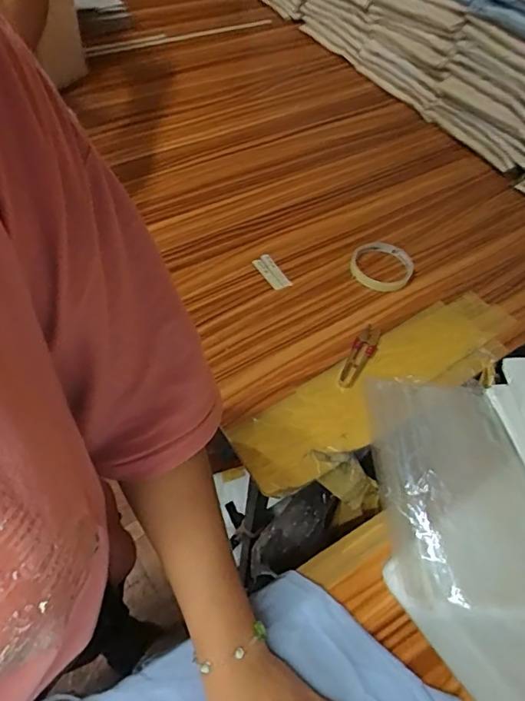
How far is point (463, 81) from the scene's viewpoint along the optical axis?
873 millimetres

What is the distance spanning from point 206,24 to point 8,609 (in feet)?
4.29

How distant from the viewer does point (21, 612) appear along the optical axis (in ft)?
0.65

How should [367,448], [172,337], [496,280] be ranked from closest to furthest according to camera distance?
[172,337], [367,448], [496,280]

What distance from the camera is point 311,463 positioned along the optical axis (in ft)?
1.68

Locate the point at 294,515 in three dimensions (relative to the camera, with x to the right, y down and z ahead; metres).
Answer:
(0.042, 0.219, 0.650)

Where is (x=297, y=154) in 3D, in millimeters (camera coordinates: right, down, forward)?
(61, -340, 850)

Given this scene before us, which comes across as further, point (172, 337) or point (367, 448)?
point (367, 448)

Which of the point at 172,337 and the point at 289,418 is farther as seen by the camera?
the point at 289,418

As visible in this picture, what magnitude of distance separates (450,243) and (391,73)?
447 mm

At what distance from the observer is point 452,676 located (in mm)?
405

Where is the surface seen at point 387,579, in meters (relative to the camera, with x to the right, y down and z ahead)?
(0.112, 0.206, 0.439)

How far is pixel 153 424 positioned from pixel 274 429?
223mm

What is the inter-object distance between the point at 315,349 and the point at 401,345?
0.11 metres

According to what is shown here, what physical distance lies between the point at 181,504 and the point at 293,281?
0.39 meters

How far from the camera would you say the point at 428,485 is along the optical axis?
0.47m

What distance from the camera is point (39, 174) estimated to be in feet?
0.57

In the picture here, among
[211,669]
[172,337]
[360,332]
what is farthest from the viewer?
[360,332]

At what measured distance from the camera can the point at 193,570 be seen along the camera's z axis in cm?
35.4

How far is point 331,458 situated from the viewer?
513mm

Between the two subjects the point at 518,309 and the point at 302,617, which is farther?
the point at 518,309

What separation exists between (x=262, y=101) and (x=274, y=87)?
10.0cm

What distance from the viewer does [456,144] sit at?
0.90 m
